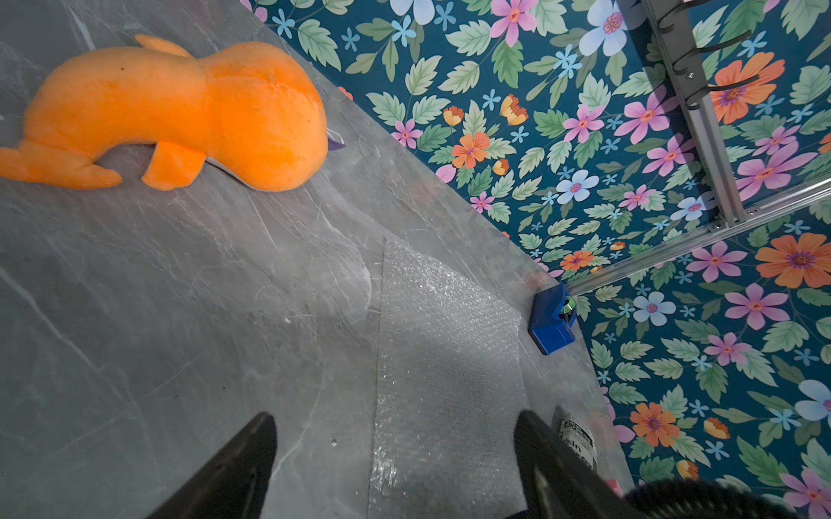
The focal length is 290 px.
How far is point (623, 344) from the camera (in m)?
0.777
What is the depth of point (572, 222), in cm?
73.3
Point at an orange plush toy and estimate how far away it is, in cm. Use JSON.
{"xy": [179, 107], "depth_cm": 21.2}
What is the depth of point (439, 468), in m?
0.296
